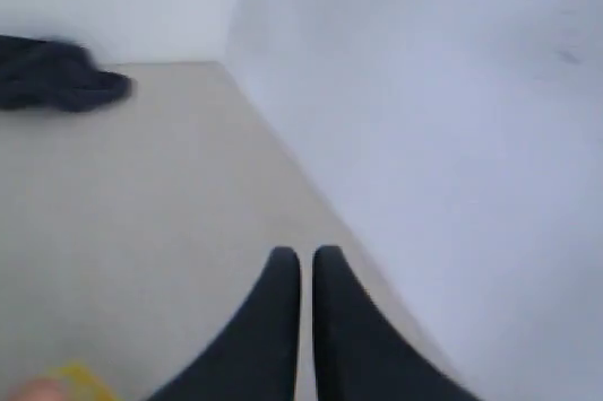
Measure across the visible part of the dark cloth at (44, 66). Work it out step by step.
Physical size ≈ 9.0 cm
Opposite edges: (41, 106), (47, 41)
Size in the image = √((47 - 41)² + (106 - 41)²) = 65 px
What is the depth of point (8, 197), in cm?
59.2
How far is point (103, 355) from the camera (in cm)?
48.1
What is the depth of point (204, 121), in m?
0.81
